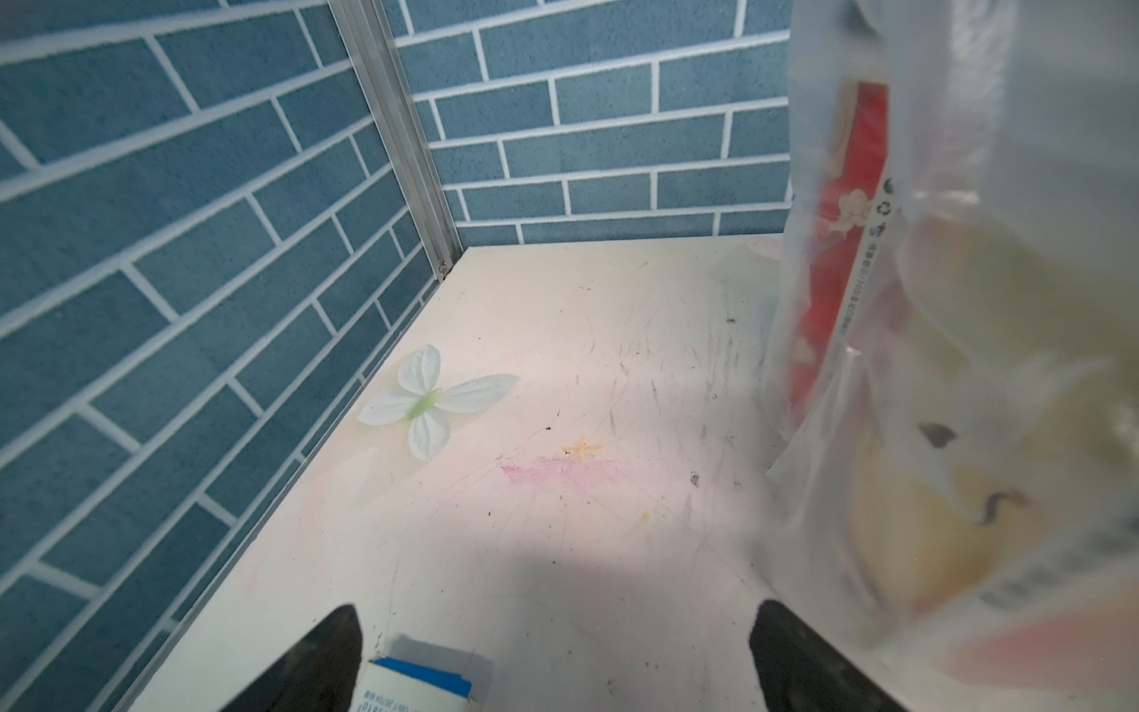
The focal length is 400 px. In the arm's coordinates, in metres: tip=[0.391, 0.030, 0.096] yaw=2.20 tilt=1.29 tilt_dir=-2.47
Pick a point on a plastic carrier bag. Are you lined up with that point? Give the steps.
Plastic carrier bag: at (951, 377)
Going straight down, the gripper lands at: (588, 697)
Error right in the image: about 0.088 m
Error up in the image: about 0.025 m
Image right, in the arm's axes = (cos(yaw), sin(yaw)) = (cos(2.20), sin(2.20)) = (-0.589, 0.808)
Image up, in the arm's axes = (-sin(yaw), cos(yaw)) = (-0.808, -0.589)
Move = error right * image right + error up * image up = 0.088 * (-0.589, 0.808) + 0.025 * (-0.808, -0.589) = (-0.072, 0.056) m
New position = tip + move = (0.391, 0.030) + (-0.072, 0.056) = (0.319, 0.086) m
Distance to move = sqrt((-0.072)^2 + 0.056^2) = 0.091 m
Lined up (within 0.02 m)? 0.091 >= 0.02, so no
